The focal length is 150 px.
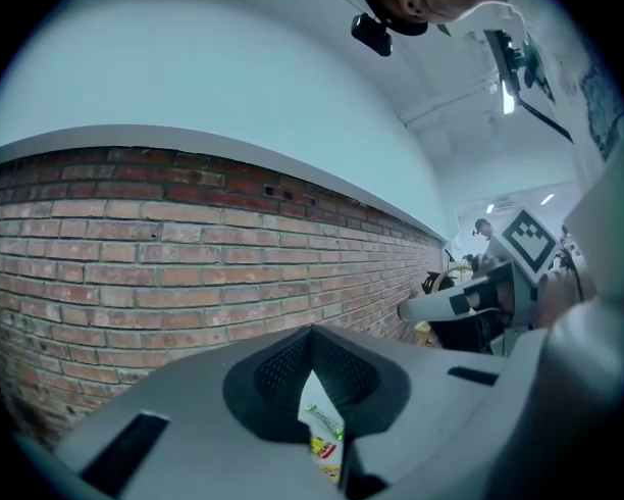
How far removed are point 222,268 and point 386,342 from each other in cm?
44.8

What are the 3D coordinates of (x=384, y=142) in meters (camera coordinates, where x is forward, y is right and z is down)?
(0.910, 0.520, -0.766)

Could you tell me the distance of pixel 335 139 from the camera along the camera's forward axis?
0.562 m

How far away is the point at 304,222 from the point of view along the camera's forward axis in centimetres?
59.8

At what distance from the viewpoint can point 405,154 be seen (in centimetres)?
119.3

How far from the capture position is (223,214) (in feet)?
1.385

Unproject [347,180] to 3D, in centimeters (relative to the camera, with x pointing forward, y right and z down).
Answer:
(56.5, 13.8, -27.3)

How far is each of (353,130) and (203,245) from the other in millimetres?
843

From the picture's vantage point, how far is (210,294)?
0.378m

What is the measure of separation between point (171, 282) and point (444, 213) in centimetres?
364.5

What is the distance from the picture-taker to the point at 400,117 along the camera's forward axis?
1.397m

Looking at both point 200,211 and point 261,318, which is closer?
point 200,211

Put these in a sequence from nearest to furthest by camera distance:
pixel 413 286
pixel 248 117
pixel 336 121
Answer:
1. pixel 248 117
2. pixel 336 121
3. pixel 413 286

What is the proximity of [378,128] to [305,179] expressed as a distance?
2.856 ft

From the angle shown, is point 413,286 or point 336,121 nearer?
point 336,121

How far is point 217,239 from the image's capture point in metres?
0.406

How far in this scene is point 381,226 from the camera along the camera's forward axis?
971 millimetres

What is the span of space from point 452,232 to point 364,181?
10.022ft

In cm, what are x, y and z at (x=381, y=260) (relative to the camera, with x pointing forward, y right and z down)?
(93.1, 44.4, 6.8)

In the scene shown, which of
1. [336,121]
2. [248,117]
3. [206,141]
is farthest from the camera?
[336,121]

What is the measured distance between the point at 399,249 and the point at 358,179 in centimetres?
75.7

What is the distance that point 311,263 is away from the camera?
59.9cm

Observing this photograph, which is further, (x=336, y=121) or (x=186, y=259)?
(x=336, y=121)
